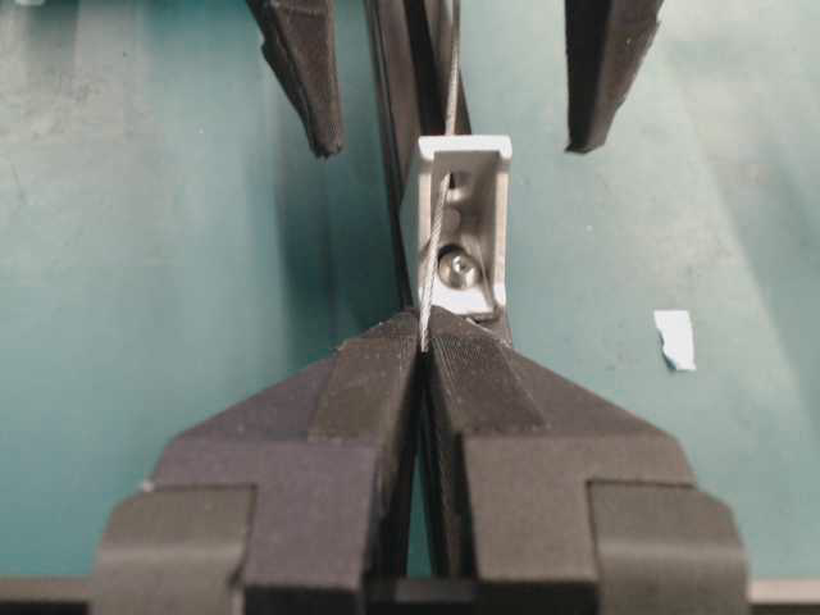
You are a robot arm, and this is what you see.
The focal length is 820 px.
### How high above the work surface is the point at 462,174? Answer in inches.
2.1

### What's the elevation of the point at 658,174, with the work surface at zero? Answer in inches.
0.0

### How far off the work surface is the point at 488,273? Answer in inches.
1.6

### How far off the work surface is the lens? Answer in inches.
7.3

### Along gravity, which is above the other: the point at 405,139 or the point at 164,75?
point at 405,139

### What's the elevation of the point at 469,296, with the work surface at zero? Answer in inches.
1.5

